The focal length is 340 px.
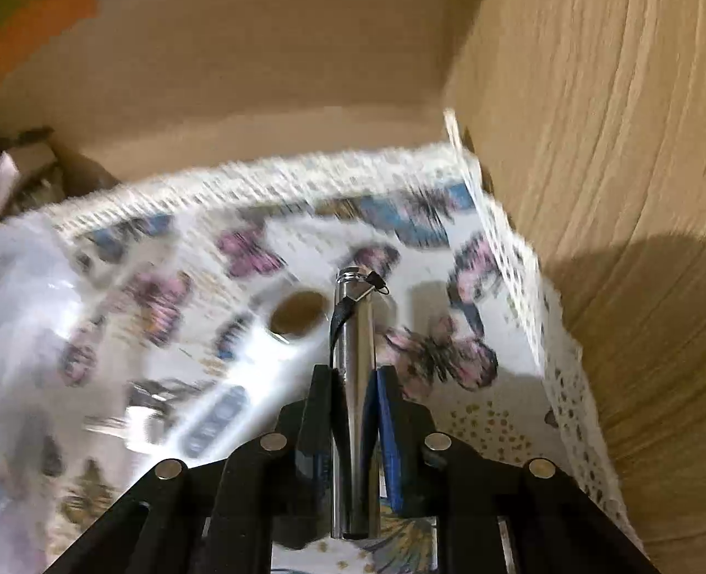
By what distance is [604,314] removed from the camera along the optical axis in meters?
0.11

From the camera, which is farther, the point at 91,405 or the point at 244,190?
the point at 244,190

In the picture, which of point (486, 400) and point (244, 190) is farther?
point (244, 190)

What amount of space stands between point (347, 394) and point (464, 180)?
0.18 metres

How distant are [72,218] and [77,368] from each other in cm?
16.1

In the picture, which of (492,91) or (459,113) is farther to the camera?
(459,113)

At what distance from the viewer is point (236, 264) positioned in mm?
212

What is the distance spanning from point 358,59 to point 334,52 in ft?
0.07

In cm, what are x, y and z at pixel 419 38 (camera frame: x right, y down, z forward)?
(5.7, -21.6, 23.4)

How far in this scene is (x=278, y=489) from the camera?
0.07 metres

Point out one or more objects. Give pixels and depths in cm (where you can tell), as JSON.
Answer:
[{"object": "clear plastic bin", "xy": [2, 327]}, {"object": "metal cylinder", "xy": [357, 371], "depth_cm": 11.2}, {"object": "butterfly cloth", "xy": [470, 415], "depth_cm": 14.6}]

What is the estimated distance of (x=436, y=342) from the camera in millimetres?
172

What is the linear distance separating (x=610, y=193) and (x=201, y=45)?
1.036 ft

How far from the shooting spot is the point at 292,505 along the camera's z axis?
0.203 feet

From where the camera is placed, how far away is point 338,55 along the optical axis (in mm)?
247

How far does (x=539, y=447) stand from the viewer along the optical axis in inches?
5.03

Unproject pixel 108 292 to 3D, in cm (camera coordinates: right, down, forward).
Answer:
(-17.7, 0.3, 20.0)

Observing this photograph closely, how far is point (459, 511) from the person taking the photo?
53mm
